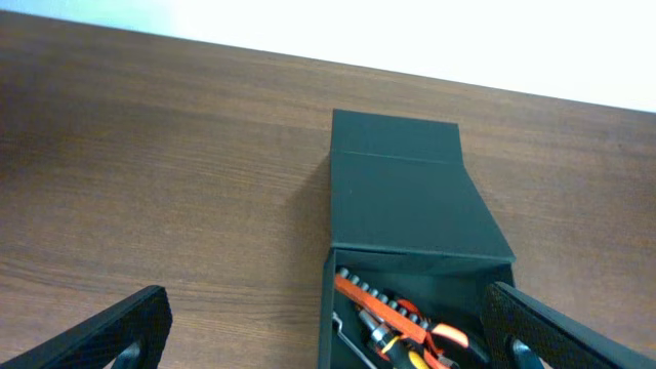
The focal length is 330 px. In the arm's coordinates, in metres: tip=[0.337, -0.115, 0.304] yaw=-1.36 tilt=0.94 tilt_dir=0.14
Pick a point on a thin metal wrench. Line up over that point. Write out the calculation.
Thin metal wrench: at (361, 353)
Spot straight below the gripper: (296, 343)
Gap right in the picture ~ 0.072 m
Gap up in the picture ~ -0.009 m
Picture right, in the arm's axes = (cos(yaw), sin(yaw)) = (cos(-1.36), sin(-1.36)) = (0.209, -0.978)
Picture up, in the arm's axes = (-sin(yaw), cos(yaw)) = (0.978, 0.209)
Move = gap right * picture right + gap up * picture up = 0.072 * (0.209, -0.978) + (-0.009) * (0.978, 0.209) = (0.006, -0.072) m
New position = tip + move = (0.337, -0.115) + (0.006, -0.072) = (0.343, -0.187) m
Distance to move = sqrt(0.006**2 + (-0.072)**2) = 0.072 m
Already lined up (within 0.02 m)? 0.072 >= 0.02, so no
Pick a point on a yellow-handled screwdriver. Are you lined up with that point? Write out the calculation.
Yellow-handled screwdriver: at (393, 341)
Spot straight below the gripper: (296, 343)
Gap right in the picture ~ 0.100 m
Gap up in the picture ~ 0.001 m
Picture right, in the arm's axes = (cos(yaw), sin(yaw)) = (cos(-1.36), sin(-1.36)) = (0.209, -0.978)
Picture up, in the arm's axes = (-sin(yaw), cos(yaw)) = (0.978, 0.209)
Move = gap right * picture right + gap up * picture up = 0.100 * (0.209, -0.978) + 0.001 * (0.978, 0.209) = (0.022, -0.098) m
New position = tip + move = (0.337, -0.115) + (0.022, -0.098) = (0.359, -0.213) m
Distance to move = sqrt(0.022**2 + (-0.098)**2) = 0.100 m
Lined up (within 0.02 m)? 0.100 >= 0.02, so no
